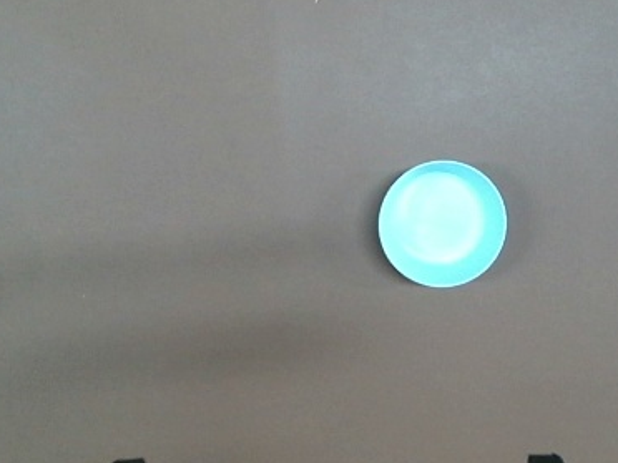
Where along the depth axis is the blue bowl at (442, 224), counting from the camera? Reply in plain English.
The camera is 62.8 centimeters from the blue bowl at (442, 224).

Find the depth of the spot at (258, 259). Reply in plain English.
It's 65.7 centimeters away.

the depth at the spot at (145, 165)? Reply in plain English.
About 65.4 centimeters.

Judging from the image, how far is the spot at (404, 95) from the blue bowl at (442, 224)? Reply in plain English.
Roughly 13.2 centimeters in a straight line.

